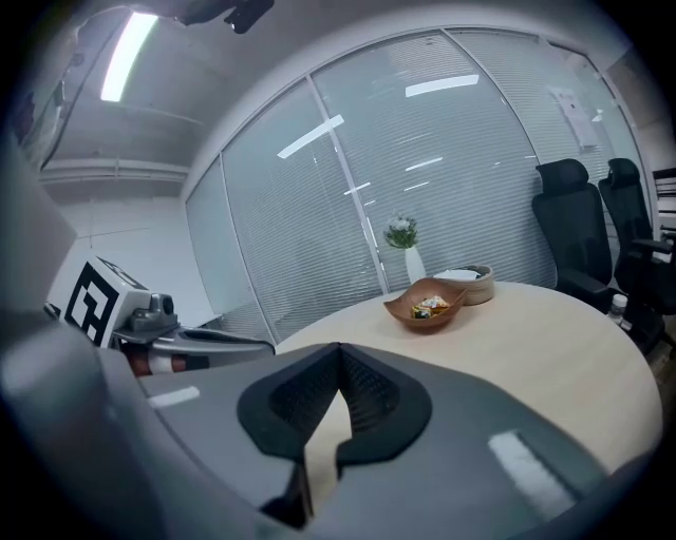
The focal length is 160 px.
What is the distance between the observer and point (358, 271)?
36.13 inches

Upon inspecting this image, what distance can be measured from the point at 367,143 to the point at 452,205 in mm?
559

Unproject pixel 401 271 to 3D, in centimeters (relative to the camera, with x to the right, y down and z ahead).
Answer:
(32.6, 2.3, 81.8)

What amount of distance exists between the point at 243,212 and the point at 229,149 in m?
0.734

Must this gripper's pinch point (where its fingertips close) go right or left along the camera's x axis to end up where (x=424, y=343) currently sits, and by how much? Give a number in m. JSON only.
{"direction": "right", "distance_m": 0.210}

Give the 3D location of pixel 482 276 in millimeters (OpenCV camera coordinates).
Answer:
(408, 28, 372)

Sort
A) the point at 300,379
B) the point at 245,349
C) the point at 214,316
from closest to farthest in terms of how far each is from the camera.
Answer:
the point at 300,379 < the point at 245,349 < the point at 214,316

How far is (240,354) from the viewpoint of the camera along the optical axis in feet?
0.399

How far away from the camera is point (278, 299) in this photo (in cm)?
119.9

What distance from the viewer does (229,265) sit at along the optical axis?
54.30 inches

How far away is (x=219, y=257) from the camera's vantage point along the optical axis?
1.438 meters

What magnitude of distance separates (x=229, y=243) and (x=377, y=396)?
5.483 feet

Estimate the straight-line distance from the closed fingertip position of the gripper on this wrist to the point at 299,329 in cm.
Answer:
119.9

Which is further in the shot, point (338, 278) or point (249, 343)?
point (338, 278)

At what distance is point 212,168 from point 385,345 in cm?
217.1

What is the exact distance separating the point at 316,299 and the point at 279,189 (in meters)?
0.810

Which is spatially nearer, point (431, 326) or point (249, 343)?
point (249, 343)

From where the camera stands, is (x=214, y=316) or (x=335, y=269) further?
(x=214, y=316)

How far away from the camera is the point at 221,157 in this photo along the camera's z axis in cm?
120.8

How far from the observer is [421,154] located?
661mm

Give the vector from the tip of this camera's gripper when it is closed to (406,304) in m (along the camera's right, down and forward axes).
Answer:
(0.229, 0.073, 0.406)

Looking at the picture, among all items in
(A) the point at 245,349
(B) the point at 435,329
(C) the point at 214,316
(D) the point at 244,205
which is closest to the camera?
(A) the point at 245,349

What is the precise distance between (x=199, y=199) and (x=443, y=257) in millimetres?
2465

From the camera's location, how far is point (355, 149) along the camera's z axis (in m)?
0.778

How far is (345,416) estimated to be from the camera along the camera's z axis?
0.764ft

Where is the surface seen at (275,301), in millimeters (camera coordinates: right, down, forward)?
(-526, 273, 1219)

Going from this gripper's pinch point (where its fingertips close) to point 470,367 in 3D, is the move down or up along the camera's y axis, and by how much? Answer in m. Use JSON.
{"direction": "down", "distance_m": 0.130}
